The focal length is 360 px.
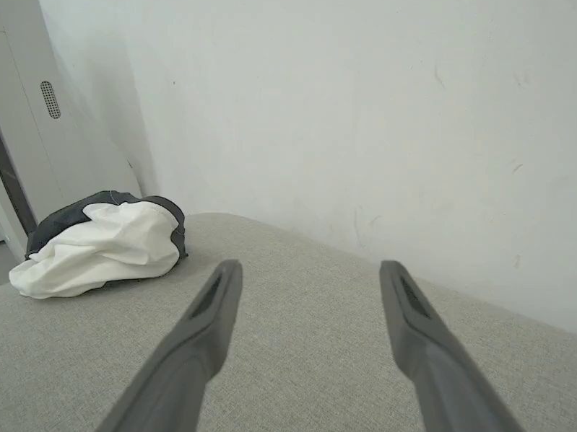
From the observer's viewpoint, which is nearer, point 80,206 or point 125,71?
point 80,206

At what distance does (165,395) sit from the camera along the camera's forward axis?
0.07 m

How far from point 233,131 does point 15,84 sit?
494 millimetres

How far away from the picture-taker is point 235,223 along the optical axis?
2.023 ft

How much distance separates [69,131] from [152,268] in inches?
27.08

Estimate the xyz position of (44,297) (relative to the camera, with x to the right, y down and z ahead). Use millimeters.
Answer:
(-273, 92, 409)

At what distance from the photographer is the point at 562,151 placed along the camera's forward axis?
39.2 cm

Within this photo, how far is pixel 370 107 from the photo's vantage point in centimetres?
54.7

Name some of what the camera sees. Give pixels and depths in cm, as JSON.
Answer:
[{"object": "garment", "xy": [99, 252], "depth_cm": 41.3}]

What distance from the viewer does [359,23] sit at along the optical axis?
1.687ft

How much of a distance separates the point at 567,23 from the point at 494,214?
0.23 metres

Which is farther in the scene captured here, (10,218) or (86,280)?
(10,218)

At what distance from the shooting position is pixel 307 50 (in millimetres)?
594

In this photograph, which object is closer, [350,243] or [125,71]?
[350,243]

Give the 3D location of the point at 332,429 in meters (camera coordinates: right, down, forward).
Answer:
(0.030, 0.146, 0.237)

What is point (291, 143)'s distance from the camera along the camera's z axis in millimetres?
689

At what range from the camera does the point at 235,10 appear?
0.67 m

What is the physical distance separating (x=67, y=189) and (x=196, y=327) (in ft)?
3.38
